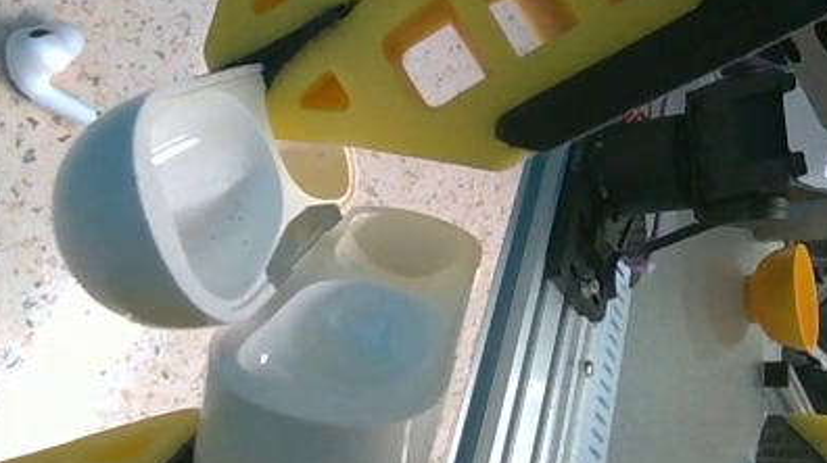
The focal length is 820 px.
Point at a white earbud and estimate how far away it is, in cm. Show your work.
Position in the image: (40, 51)
Edges: (39, 26), (56, 112)
Span in pixels = √((56 − 39)² + (112 − 26)²) = 88 px
True span ≈ 2.4 cm
Depth = focal length × true span / span in pixels = 820 × 2.4 / 88 = 22.4 cm
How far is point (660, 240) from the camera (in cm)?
58.3
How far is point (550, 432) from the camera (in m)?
0.46
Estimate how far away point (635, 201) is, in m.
0.53
